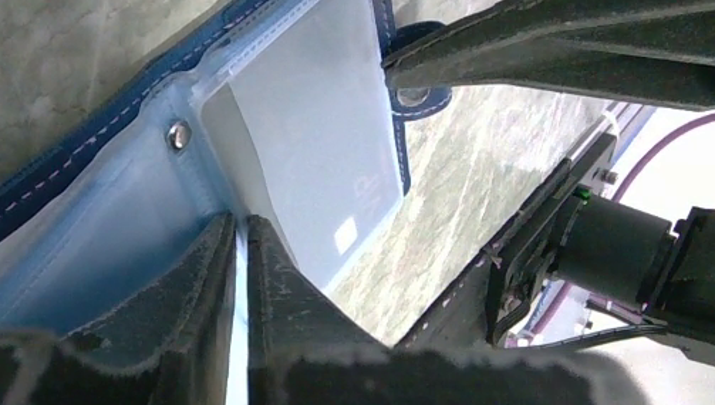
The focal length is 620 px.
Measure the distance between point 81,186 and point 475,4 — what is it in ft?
0.559

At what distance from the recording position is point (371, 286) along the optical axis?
9.58 inches

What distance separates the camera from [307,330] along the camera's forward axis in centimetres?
8.2

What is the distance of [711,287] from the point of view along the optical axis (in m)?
0.372

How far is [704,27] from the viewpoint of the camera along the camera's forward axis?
13.1 cm

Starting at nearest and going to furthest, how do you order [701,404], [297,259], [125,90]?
[125,90] < [297,259] < [701,404]

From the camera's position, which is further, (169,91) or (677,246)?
(677,246)

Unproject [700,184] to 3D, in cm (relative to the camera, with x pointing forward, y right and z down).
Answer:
(67.0, 34.0, -2.1)

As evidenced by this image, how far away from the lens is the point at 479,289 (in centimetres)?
36.9

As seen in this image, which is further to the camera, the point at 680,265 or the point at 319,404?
the point at 680,265

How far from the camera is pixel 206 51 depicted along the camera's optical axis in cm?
11.9

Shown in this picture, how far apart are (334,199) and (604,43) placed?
75mm

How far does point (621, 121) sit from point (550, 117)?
199 mm

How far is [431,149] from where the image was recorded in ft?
0.793

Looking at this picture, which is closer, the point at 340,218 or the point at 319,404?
the point at 319,404

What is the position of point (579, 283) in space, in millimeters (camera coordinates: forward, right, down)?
(434, 143, 52)

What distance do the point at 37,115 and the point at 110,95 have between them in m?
0.015

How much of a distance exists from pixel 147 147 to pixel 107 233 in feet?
0.058

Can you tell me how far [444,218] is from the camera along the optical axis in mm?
281

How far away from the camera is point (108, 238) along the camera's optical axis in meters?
0.108

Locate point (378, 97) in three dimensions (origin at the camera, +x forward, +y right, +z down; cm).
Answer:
(17.0, 0.5, -2.9)

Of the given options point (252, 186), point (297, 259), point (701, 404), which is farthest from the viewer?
point (701, 404)

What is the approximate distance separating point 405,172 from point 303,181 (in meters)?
0.067
